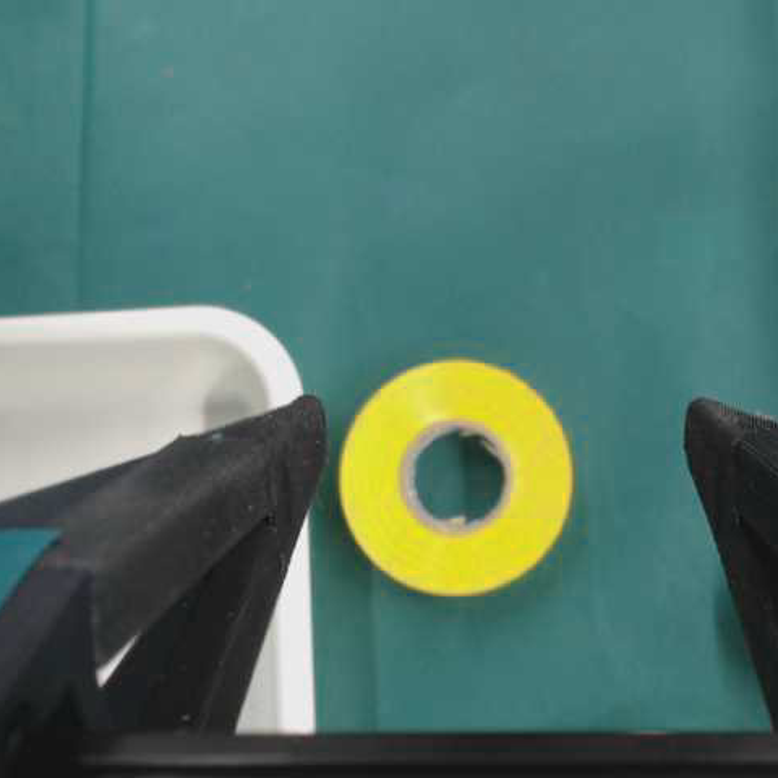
Ignore everything else; how wide is the yellow tape @ <440, 558>? Roughly is fine.
Answer: Approximately 0.07 m
Report the depth value at the yellow tape @ <440, 558>. Roughly is fine.
Answer: Approximately 0.33 m
